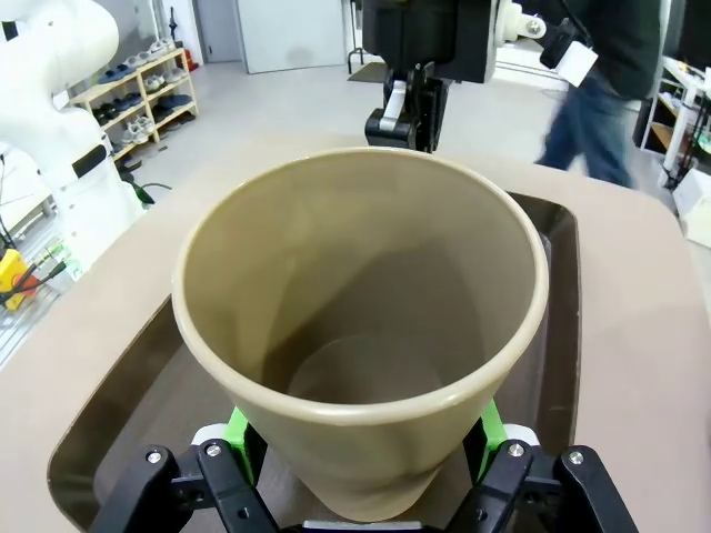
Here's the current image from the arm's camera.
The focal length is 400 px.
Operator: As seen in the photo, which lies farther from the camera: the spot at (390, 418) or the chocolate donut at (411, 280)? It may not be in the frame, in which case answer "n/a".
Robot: n/a
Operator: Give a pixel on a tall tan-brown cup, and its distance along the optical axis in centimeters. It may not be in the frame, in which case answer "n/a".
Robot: (356, 322), 16 cm
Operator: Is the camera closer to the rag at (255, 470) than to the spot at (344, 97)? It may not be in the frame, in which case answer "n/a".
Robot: n/a
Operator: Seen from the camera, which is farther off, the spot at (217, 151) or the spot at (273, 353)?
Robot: The spot at (217, 151)
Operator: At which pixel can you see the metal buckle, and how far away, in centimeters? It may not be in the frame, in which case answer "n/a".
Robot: n/a
